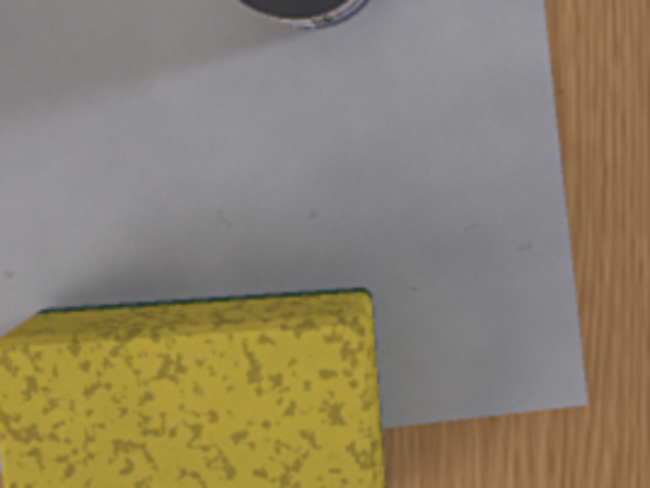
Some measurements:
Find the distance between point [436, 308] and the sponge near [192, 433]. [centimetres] around 8.4 cm
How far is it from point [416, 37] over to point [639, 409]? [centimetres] around 13.8 cm
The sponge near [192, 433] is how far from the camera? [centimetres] around 28.2 cm
